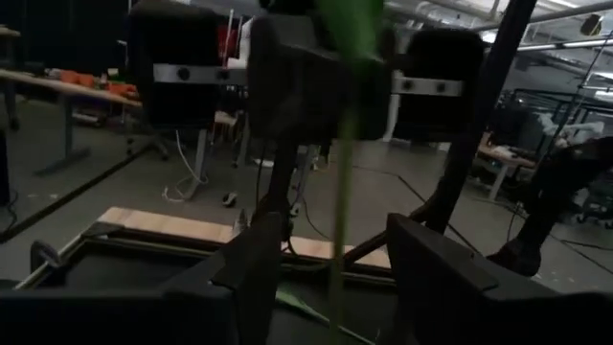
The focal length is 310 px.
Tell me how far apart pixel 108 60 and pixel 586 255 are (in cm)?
623.3

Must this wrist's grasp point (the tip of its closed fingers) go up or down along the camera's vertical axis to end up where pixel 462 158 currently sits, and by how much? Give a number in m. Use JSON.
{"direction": "up", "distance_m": 0.054}

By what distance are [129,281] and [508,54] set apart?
829mm

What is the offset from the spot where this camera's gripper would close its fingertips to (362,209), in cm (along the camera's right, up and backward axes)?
(60.4, -36.6, -342.1)

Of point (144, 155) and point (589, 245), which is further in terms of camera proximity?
point (589, 245)

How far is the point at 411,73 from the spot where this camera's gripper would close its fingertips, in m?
0.119

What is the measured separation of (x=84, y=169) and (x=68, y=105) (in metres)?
0.605

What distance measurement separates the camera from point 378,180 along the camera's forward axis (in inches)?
187.50

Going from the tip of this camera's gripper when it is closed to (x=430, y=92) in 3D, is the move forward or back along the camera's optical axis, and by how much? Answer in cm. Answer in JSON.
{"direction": "forward", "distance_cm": 7.1}

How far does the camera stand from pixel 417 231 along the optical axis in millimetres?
88

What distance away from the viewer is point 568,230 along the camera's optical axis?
15.100ft

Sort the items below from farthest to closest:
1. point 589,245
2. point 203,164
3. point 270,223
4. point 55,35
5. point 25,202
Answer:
point 589,245 > point 55,35 > point 203,164 > point 25,202 > point 270,223

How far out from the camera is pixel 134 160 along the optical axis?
336.3cm

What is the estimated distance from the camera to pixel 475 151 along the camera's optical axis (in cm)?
63.4

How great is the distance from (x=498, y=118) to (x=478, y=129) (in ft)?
19.634

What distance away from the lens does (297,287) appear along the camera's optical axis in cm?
66.9

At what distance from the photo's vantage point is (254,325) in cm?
7.4

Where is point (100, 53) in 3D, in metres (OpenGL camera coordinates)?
(-2.364, 1.387, -3.483)

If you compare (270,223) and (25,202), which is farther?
(25,202)

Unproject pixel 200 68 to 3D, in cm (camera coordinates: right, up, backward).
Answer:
(-5.7, 5.7, -16.4)

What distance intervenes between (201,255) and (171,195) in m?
2.375

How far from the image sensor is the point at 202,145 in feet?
9.643

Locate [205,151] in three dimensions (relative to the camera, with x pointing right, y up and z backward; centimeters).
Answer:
(-98.9, 22.6, -297.7)

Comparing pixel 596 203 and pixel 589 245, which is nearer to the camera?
pixel 589 245

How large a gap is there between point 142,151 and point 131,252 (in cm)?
339.0

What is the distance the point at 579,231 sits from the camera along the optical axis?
4670 mm

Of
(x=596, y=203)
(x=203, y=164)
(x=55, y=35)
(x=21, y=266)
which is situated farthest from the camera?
(x=596, y=203)
